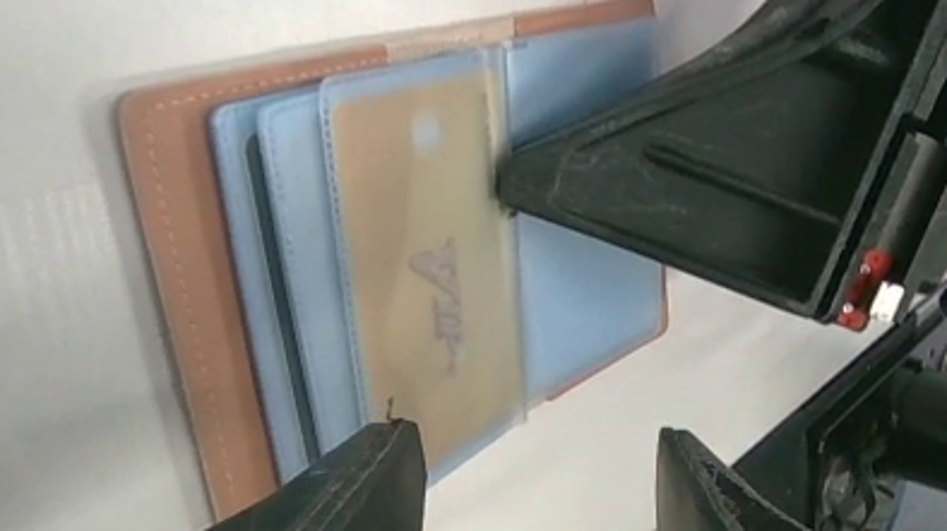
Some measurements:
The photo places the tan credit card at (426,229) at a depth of 8.4 in.
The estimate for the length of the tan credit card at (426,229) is 3.7 in.
